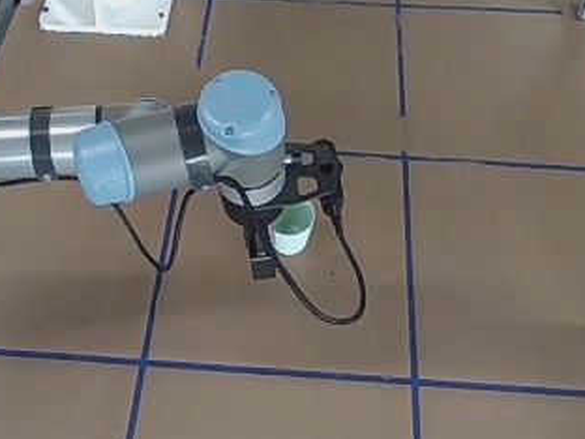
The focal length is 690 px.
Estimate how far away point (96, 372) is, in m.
1.015
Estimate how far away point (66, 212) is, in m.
1.172
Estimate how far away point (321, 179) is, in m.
0.750
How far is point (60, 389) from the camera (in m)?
1.002
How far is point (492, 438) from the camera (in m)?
0.962
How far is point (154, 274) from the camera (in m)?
1.105
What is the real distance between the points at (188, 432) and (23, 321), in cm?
31.1
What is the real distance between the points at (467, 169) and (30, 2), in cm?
95.2
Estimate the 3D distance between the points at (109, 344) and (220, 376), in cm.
17.5
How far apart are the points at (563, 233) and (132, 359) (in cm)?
72.4
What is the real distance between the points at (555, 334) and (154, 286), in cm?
62.1
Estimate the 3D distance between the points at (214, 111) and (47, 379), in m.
0.604
